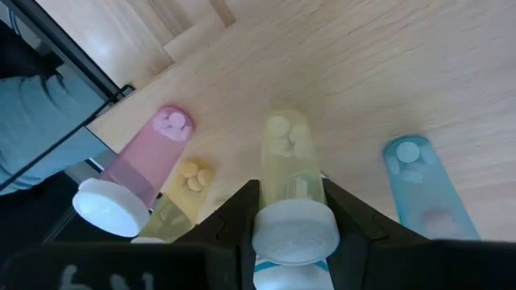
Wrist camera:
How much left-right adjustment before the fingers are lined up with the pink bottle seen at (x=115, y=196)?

6 cm to the left

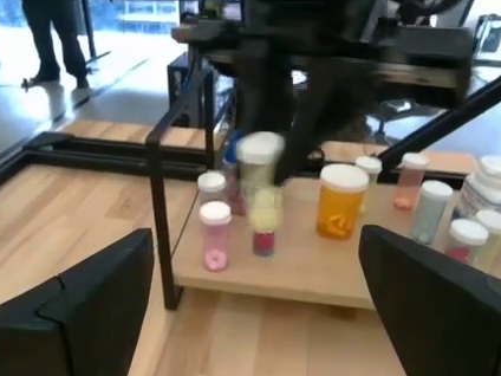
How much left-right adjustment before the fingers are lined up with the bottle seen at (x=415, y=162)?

20 cm to the right

